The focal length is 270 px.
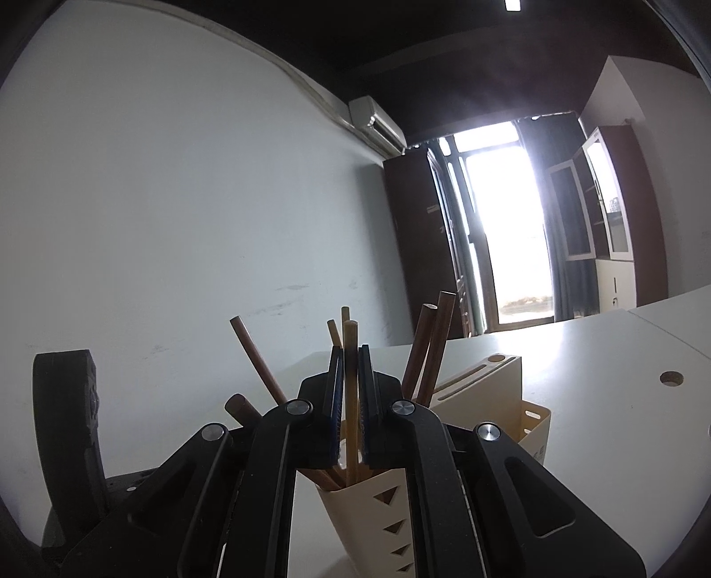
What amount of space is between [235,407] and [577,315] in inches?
136.49

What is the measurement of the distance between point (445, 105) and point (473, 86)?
0.415 meters

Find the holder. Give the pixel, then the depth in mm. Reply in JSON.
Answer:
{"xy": [378, 516], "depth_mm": 125}

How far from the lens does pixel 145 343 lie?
567 millimetres

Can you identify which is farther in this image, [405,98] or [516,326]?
[516,326]

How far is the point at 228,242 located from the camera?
88.0 centimetres

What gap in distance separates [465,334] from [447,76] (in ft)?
8.782

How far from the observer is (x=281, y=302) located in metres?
1.077

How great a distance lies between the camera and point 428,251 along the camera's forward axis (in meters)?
2.268

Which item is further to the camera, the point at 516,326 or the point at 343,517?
the point at 516,326

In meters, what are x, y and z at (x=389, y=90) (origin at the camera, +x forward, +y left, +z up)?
(2.350, -0.361, 2.155)

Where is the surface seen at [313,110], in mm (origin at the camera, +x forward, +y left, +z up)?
(1486, 274, 1177)

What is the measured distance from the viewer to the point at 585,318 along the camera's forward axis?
2.161ft

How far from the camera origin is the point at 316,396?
91mm

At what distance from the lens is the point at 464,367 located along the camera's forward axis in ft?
2.053

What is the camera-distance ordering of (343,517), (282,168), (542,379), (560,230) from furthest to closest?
(560,230) → (282,168) → (542,379) → (343,517)

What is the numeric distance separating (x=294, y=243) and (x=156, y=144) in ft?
2.450

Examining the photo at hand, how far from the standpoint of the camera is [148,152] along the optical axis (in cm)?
59.1
